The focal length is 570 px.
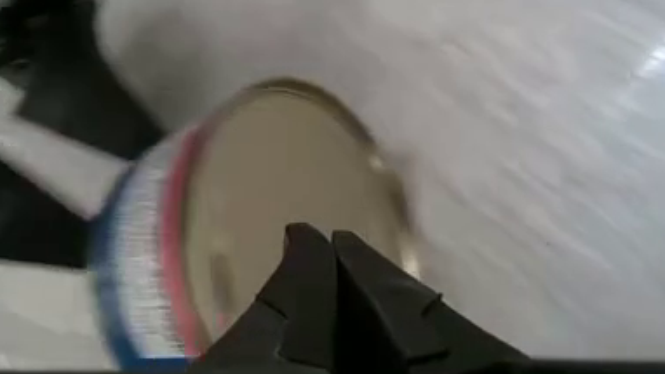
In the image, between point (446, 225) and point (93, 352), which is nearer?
point (446, 225)

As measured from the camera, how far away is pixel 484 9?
0.18 m

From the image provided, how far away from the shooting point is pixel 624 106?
156 millimetres

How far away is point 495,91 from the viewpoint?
174 millimetres

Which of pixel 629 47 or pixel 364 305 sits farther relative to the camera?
pixel 629 47

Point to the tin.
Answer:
[241, 232]

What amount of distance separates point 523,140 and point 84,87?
173 millimetres

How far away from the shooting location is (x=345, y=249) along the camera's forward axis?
9.5 centimetres

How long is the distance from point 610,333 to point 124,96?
194 millimetres

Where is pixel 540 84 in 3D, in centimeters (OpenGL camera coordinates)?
(6.0, 3.0, -16.8)

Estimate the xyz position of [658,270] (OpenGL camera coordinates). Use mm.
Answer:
(81, -21, -149)

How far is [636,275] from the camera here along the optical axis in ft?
0.49

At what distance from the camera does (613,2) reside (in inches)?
6.31

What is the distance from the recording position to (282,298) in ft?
0.24

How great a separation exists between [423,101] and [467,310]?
0.218ft

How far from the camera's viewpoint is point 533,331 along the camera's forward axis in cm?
16.1

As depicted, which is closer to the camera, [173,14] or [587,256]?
[587,256]

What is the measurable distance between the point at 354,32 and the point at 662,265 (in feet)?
0.39
